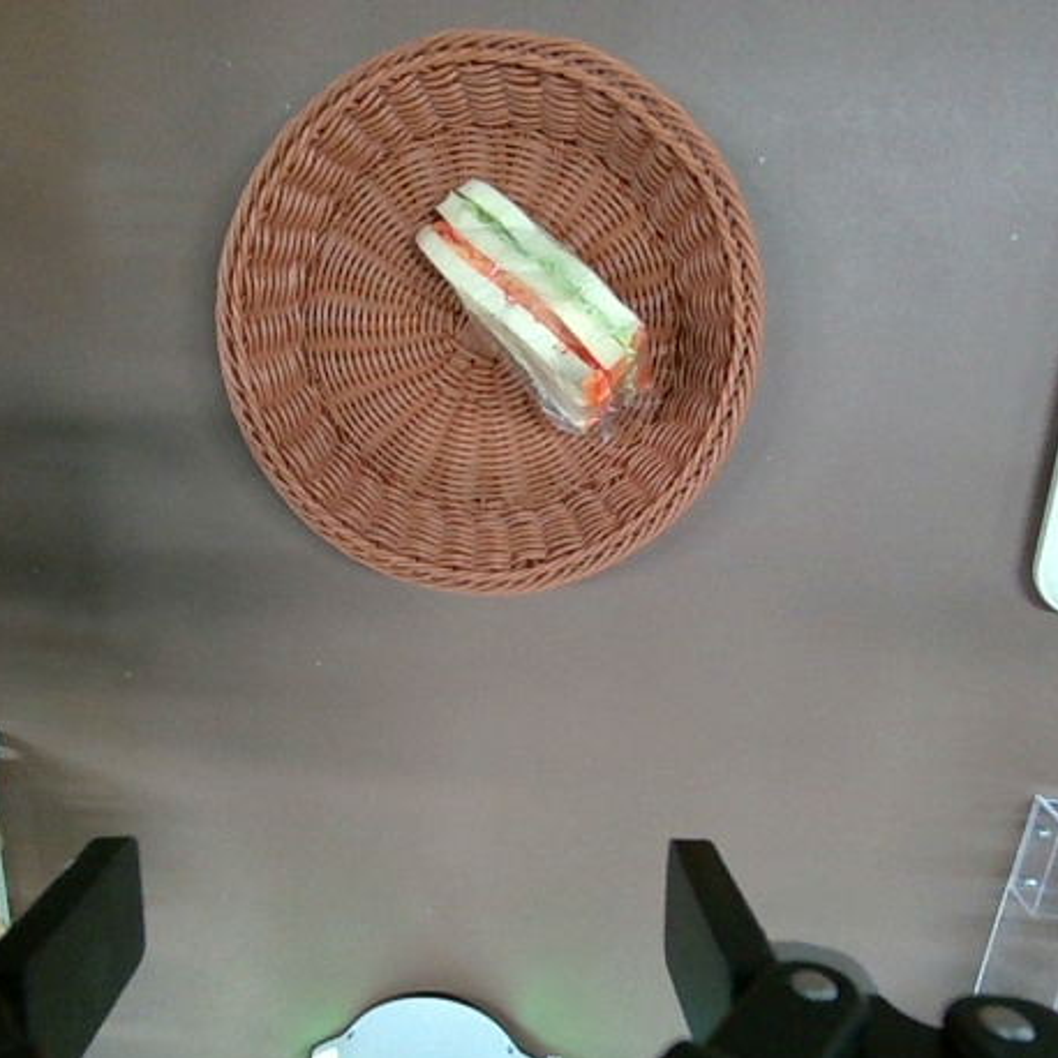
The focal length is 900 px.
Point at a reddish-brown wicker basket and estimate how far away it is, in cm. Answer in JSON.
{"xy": [382, 414], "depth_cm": 53.8}
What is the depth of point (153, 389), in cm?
55.6
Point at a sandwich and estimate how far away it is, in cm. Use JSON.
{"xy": [546, 306], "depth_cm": 42.6}
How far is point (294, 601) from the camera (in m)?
0.597
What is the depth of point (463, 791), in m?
0.636
